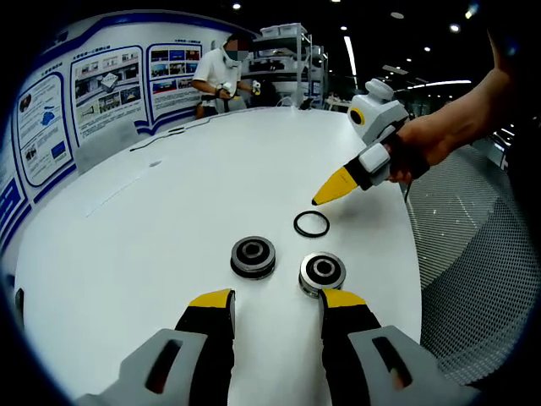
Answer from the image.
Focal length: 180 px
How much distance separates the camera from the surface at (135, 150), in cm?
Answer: 62.1
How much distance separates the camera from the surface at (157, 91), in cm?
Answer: 153.4
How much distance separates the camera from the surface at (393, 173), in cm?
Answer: 19.6
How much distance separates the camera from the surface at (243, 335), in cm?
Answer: 11.6
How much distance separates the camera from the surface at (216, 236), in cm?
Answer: 20.8
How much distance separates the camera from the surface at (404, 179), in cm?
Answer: 20.2
